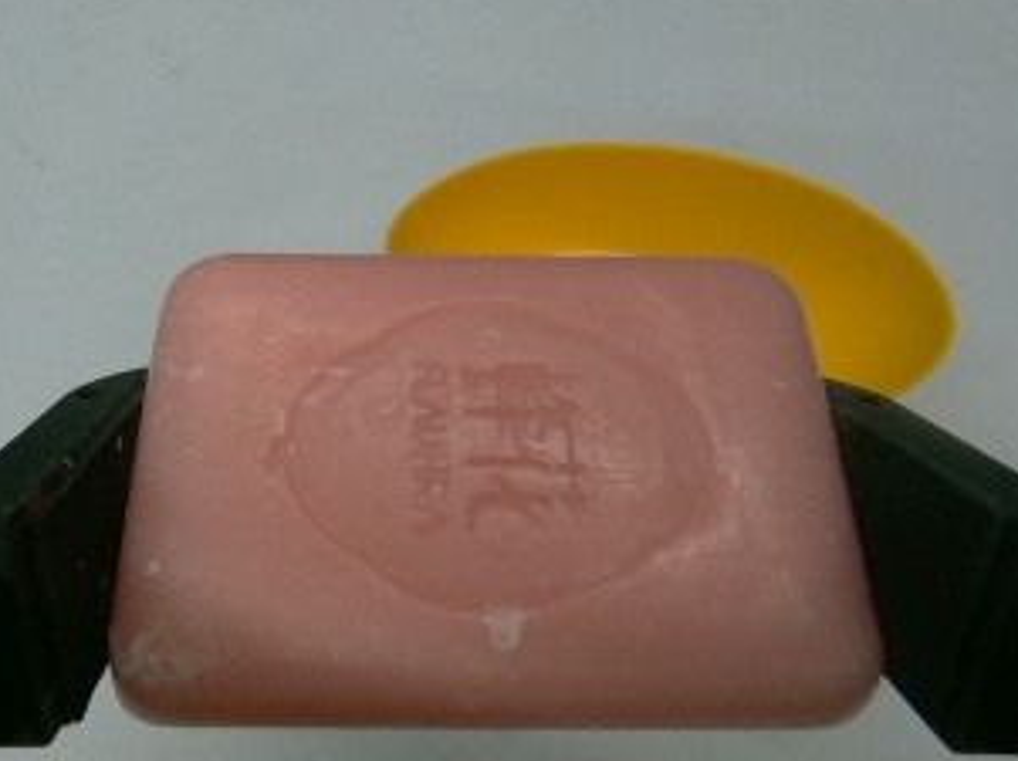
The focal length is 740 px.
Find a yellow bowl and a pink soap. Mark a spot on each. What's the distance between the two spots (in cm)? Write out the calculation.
Yellow bowl: at (583, 197), depth ≈ 19.6 cm
Pink soap: at (488, 512), depth ≈ 7.1 cm
Difference across the image ≈ 7.3 cm
Depth difference = 19.6 − 7.1 = 12.5 cm
Distance = √(difference across the image² + depth difference²) = √(7.3² + 12.5²) = 14.5 cm
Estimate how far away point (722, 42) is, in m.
0.274
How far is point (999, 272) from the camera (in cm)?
21.6
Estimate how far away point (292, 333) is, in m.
0.080
